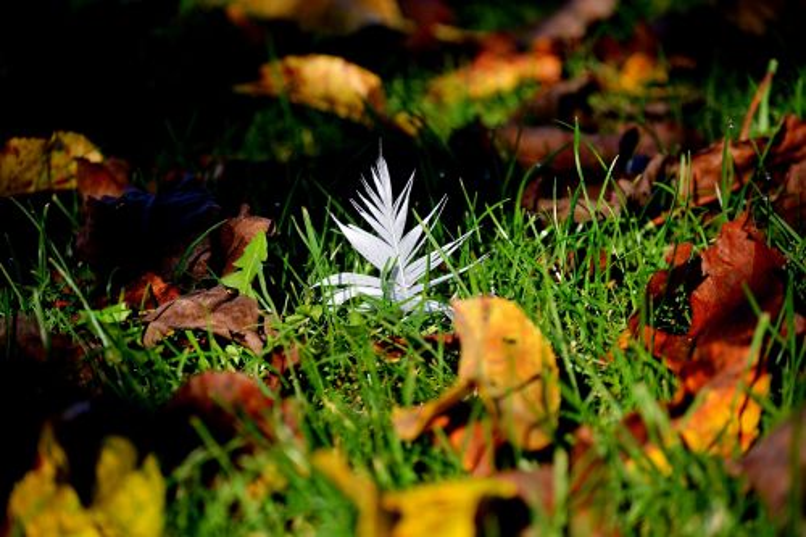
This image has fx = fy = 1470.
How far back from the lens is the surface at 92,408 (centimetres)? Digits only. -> 45.0
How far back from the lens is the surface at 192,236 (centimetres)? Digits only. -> 56.3
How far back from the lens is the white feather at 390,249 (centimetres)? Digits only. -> 52.6
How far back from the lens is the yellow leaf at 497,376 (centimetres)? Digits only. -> 45.0
